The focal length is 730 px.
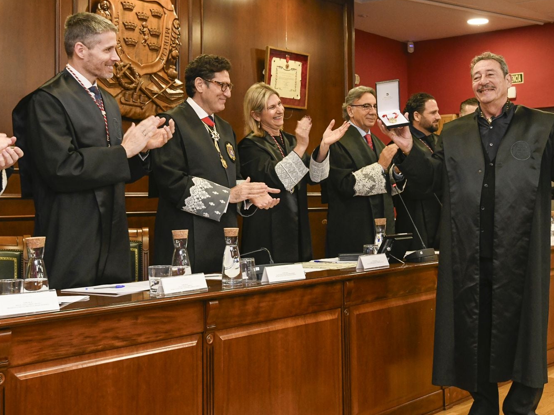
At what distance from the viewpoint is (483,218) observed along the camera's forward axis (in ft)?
9.90

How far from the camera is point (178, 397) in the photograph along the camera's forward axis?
2.26 metres

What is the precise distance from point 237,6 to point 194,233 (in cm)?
263

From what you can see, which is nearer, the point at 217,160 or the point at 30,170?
the point at 30,170

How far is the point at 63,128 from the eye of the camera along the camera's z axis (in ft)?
8.68

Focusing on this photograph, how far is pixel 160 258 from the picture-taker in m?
3.12

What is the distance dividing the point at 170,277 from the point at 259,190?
2.74ft

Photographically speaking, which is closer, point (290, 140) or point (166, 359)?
point (166, 359)

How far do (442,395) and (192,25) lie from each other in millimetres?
2867

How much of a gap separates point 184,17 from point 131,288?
2.84m

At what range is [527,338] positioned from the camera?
9.53 feet

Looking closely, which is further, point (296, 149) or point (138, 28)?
point (138, 28)

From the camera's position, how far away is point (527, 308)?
2922mm

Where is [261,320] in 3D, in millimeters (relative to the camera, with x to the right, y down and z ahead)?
(-56, 399, 2581)

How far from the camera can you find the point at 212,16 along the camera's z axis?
16.6ft

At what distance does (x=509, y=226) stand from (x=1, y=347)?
1.98m

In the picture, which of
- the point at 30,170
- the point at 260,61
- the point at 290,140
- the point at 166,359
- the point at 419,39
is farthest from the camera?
the point at 419,39

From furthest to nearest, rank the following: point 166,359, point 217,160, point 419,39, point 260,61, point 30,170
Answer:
point 419,39 → point 260,61 → point 217,160 → point 30,170 → point 166,359

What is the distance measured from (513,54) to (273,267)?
587 centimetres

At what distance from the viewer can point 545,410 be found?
3508 millimetres

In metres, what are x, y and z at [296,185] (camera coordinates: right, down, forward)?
(0.10, -0.12, 3.78)

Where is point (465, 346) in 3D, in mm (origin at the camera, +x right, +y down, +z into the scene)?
(772, 569, 3003)

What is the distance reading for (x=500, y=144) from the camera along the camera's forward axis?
301 centimetres
